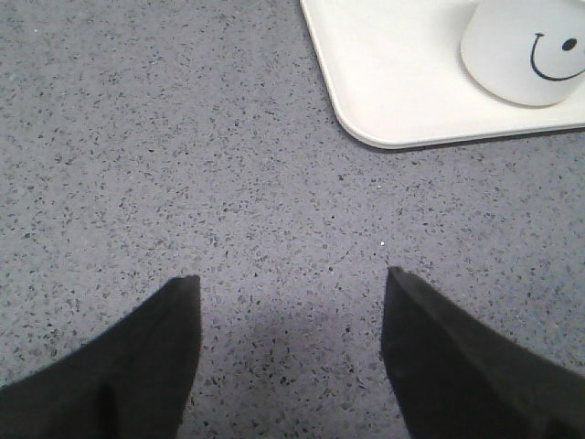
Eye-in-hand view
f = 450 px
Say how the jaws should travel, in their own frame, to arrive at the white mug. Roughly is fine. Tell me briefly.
147 mm to the right, 63 mm up and 202 mm forward to get there.
